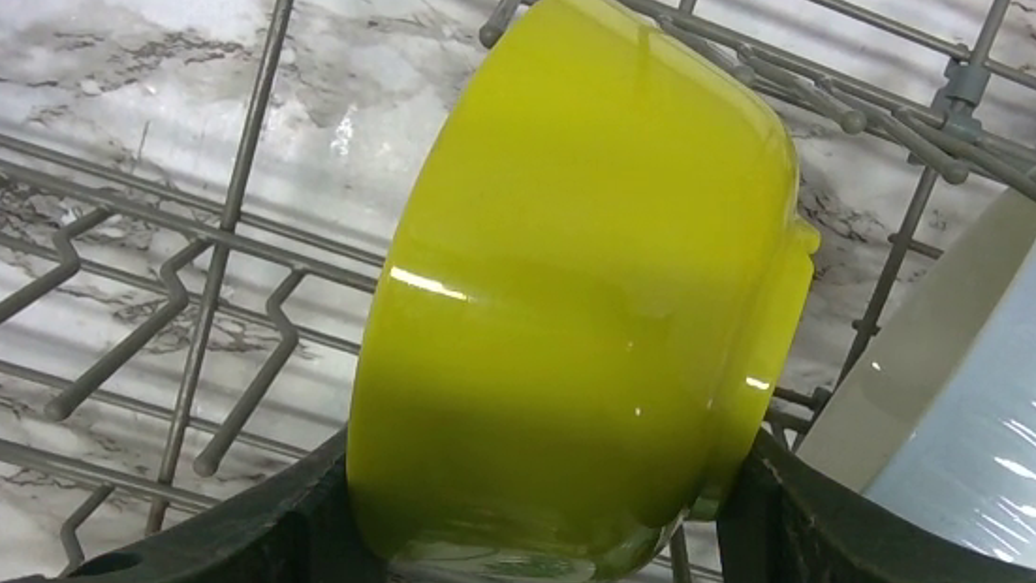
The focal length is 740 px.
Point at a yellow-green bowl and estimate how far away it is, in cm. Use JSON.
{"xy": [585, 311], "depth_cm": 9.6}
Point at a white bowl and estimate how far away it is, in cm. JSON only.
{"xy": [1012, 414], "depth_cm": 10.5}
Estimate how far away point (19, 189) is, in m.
0.248
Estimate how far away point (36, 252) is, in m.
0.253
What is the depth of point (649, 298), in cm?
9.8
